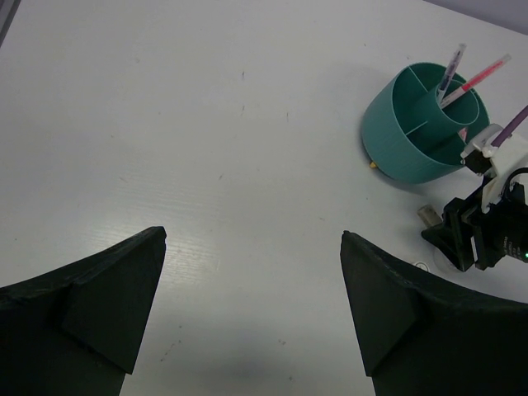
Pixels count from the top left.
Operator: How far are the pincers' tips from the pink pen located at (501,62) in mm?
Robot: 391
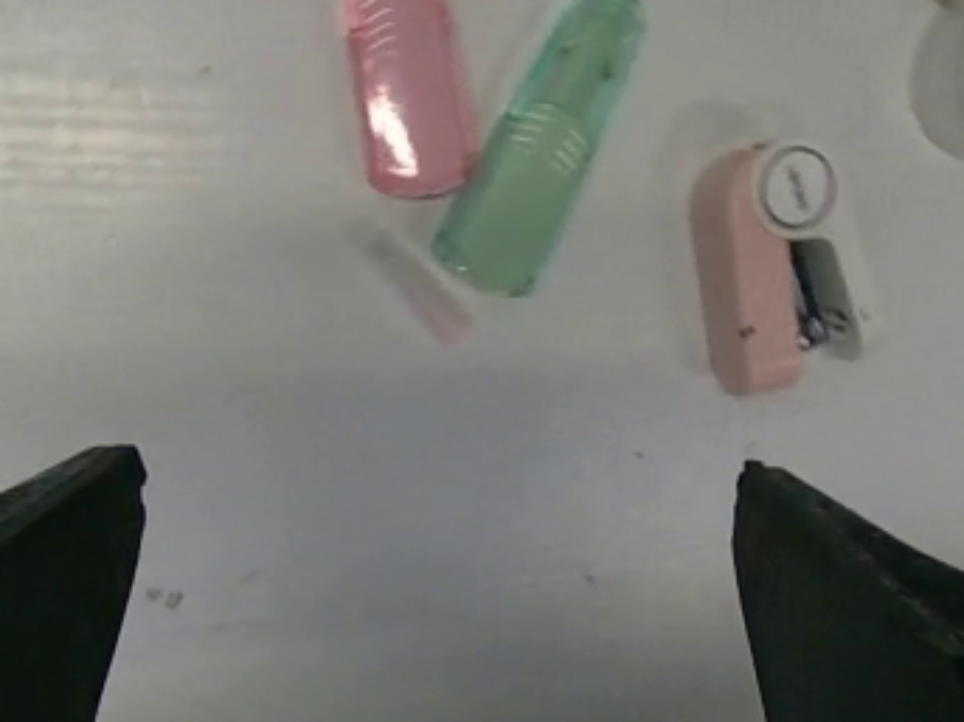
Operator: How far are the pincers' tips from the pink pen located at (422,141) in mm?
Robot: 137
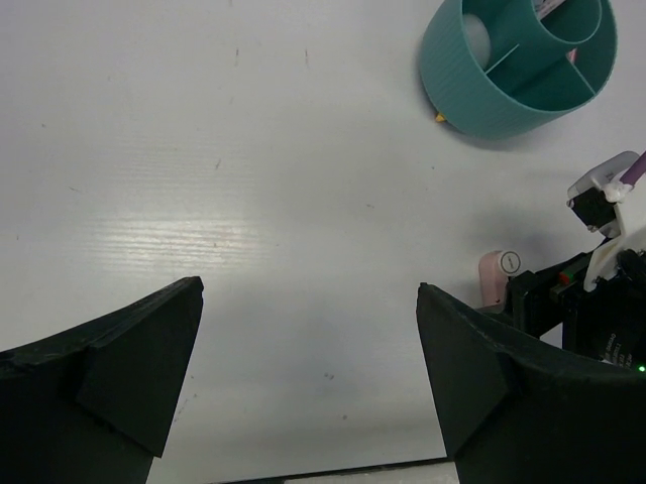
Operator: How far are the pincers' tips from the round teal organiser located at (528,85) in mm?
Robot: 329
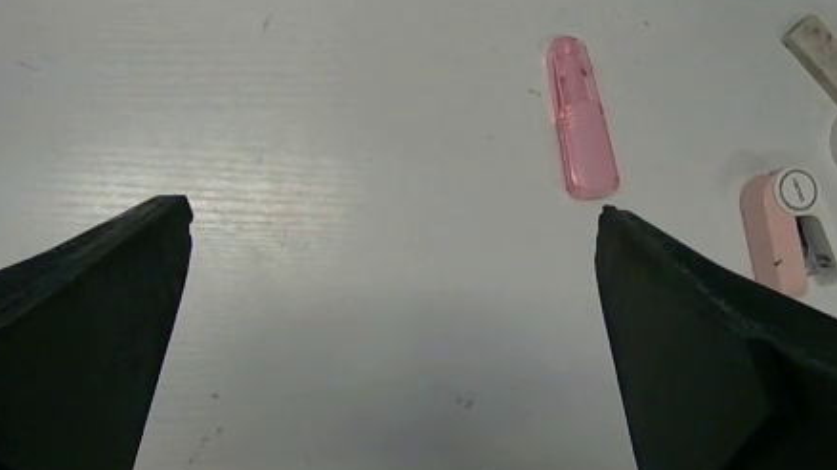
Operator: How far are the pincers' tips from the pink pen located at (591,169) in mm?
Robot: 249
